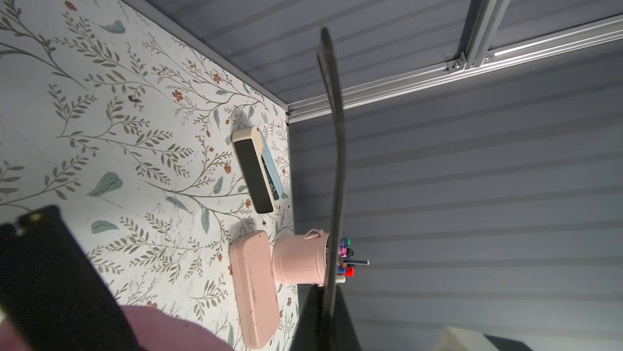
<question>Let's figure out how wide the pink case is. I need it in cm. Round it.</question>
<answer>7 cm</answer>
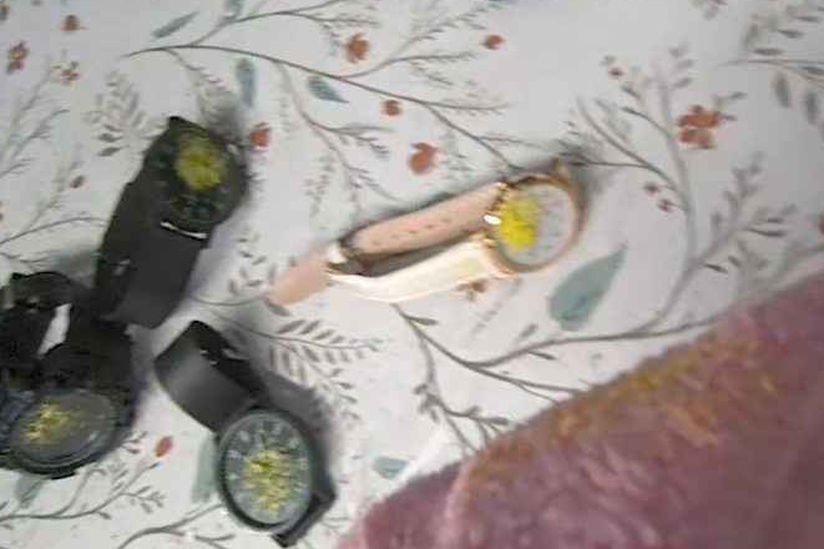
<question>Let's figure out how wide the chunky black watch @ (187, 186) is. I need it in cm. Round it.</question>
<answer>4 cm</answer>
